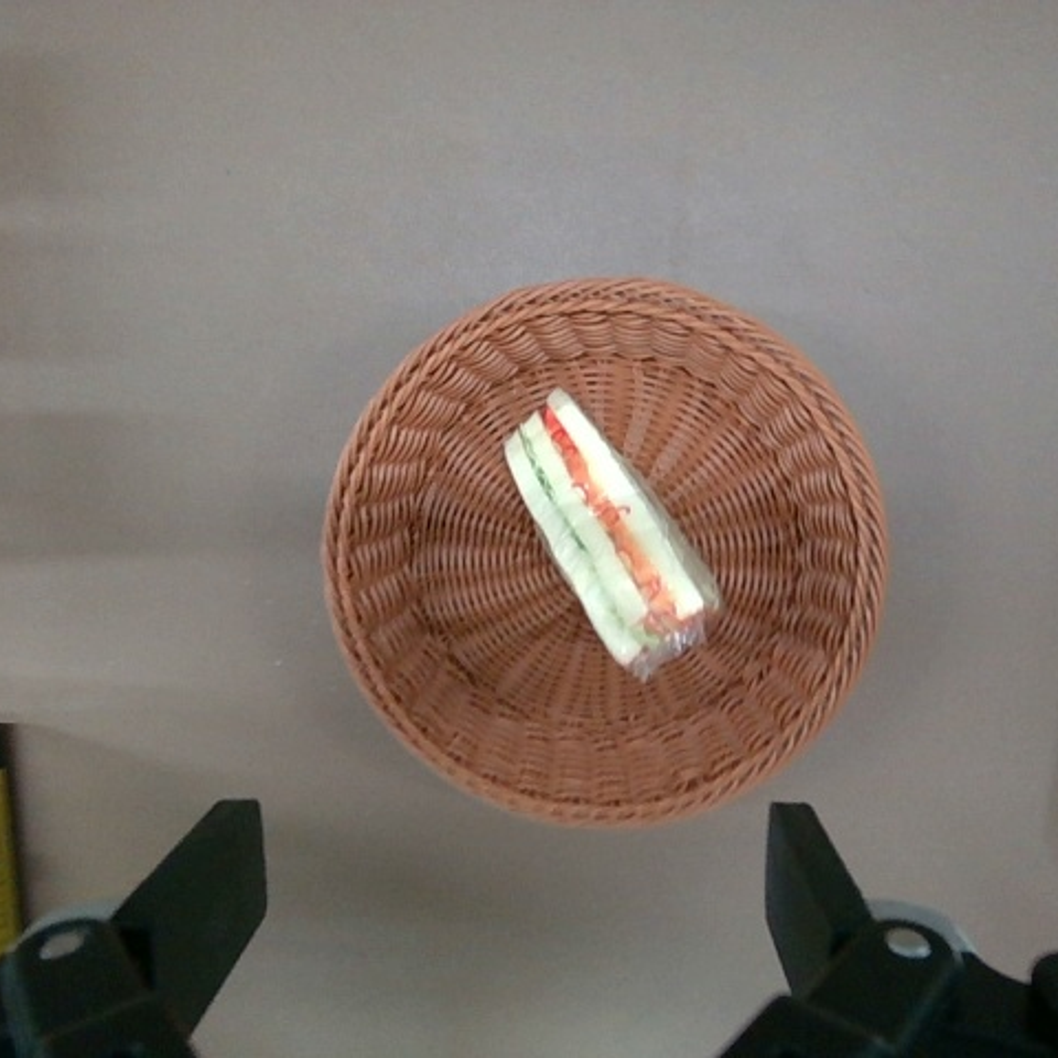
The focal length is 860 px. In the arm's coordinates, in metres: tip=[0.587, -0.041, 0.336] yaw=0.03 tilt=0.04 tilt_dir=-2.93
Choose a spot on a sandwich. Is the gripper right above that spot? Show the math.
Sandwich: pixel (611, 536)
Where the gripper would land: (574, 565)
Error right in the picture ≈ 0.017 m
Error up in the picture ≈ 0.013 m
Picture right, in the arm's axes = (cos(yaw), sin(yaw)) = (cos(0.03), sin(0.03)) = (1.000, 0.030)
Picture up, in the arm's axes = (-sin(yaw), cos(yaw)) = (-0.030, 1.000)
Move = error right * picture right + error up * picture up = 0.017 * (1.000, 0.030) + 0.013 * (-0.030, 1.000) = (0.017, 0.014) m
Goal = tip + move = (0.587, -0.041) + (0.017, 0.014) = (0.604, -0.027) m
Distance to move = sqrt(0.017^2 + 0.014^2) = 0.022 m
Lined up (within 0.02 m)? 0.022 >= 0.02, so no
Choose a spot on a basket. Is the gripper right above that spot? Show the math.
Basket: pixel (406, 642)
Where the gripper would land: (574, 565)
Error right in the picture ≈ -0.099 m
Error up in the picture ≈ -0.060 m
Picture right, in the arm's axes = (cos(yaw), sin(yaw)) = (cos(0.03), sin(0.03)) = (1.000, 0.030)
Picture up, in the arm's axes = (-sin(yaw), cos(yaw)) = (-0.030, 1.000)
Move = error right * picture right + error up * picture up = -0.099 * (1.000, 0.030) + (-0.060) * (-0.030, 1.000) = (-0.097, -0.063) m
Goal = tip + move = (0.587, -0.041) + (-0.097, -0.063) = (0.490, -0.104) m
Distance to move = sqrt((-0.097)^2 + (-0.063)^2) = 0.116 m
Lined up (within 0.02 m)? 0.116 >= 0.02, so no
